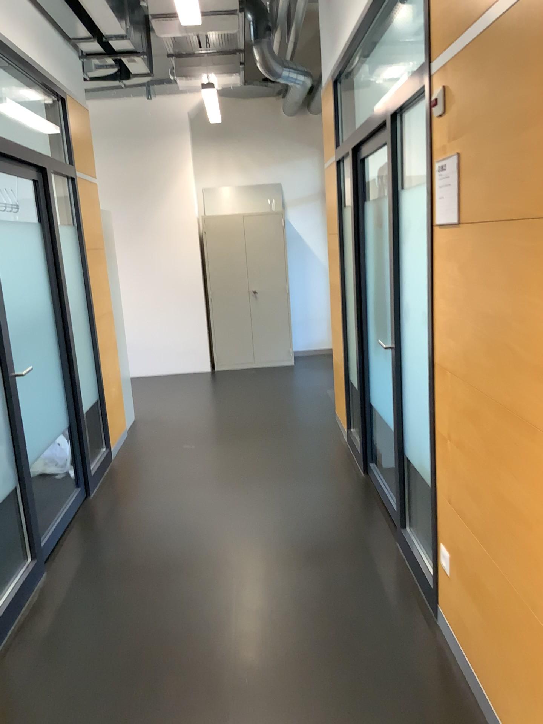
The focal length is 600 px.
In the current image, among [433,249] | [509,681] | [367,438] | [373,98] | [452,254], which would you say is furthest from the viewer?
[373,98]

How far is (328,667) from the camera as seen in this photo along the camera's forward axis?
2219 millimetres

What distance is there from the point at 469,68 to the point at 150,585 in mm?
2466

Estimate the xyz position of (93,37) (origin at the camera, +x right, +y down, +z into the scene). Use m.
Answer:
(-1.22, -2.19, 4.16)

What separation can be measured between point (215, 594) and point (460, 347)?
159 cm

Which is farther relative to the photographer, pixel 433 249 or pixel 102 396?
pixel 102 396

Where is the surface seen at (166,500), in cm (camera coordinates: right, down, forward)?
(-64, 90, 372)

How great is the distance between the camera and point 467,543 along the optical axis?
203 centimetres

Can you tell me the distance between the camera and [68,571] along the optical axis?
2994 mm

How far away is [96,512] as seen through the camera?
3.64 metres

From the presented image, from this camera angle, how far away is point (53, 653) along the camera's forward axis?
7.87 feet

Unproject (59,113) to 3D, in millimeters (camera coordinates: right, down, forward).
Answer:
(-1442, -1647, 4125)

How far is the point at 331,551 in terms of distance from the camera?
9.89 ft

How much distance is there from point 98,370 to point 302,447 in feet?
5.26

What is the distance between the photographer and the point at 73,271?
12.4 ft

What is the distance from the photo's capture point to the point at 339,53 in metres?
4.26

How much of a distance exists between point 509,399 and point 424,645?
3.93 feet

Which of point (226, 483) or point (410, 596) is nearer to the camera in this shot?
point (410, 596)

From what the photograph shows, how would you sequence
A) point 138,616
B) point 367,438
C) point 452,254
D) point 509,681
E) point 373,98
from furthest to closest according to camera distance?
point 373,98, point 367,438, point 138,616, point 452,254, point 509,681

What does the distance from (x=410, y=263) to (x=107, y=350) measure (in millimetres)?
2737

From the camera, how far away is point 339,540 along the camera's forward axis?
10.2 feet

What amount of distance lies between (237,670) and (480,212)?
1806 millimetres

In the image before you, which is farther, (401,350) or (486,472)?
(401,350)
